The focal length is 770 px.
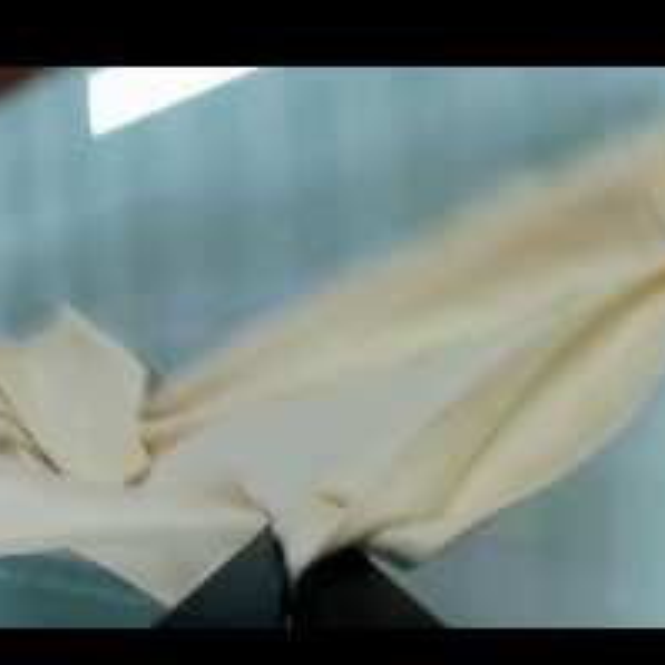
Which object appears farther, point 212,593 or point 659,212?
point 659,212

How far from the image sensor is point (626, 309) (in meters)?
0.369

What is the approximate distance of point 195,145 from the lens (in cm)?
53.6

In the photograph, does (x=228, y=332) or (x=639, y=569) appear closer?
(x=639, y=569)

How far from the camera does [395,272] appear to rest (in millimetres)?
438

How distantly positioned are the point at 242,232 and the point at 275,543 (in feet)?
1.172

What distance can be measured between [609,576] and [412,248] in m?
0.197

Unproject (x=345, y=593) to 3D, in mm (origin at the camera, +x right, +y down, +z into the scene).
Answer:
(3, 50, 143)

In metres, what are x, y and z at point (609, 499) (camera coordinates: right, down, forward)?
(0.131, 0.079, 0.366)

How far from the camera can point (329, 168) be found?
474mm

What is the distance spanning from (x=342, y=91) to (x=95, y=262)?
0.772ft

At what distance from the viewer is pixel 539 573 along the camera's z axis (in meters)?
0.379

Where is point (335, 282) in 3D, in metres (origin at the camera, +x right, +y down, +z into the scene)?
(0.002, -0.030, 0.461)

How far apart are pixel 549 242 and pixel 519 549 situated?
0.507 ft

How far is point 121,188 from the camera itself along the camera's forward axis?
57.4 cm

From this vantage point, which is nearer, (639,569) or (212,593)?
(212,593)

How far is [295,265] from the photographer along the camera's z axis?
1.578 ft

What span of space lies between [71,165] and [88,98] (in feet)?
0.172

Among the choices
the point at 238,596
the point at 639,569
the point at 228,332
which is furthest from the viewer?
the point at 228,332

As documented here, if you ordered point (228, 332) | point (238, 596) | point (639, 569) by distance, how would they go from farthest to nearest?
point (228, 332) → point (639, 569) → point (238, 596)

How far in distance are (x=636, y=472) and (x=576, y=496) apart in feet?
0.097

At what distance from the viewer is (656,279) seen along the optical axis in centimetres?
36.7

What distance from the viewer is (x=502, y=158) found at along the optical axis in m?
0.415
